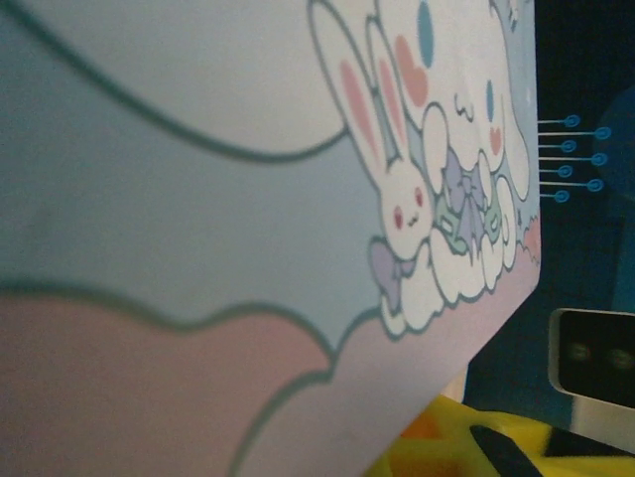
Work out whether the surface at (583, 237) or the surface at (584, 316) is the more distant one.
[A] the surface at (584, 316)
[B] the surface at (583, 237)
B
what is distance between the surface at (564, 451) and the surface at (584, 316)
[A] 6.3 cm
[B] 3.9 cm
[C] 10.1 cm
A
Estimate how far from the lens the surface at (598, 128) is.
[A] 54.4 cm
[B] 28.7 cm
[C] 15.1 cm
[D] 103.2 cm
A
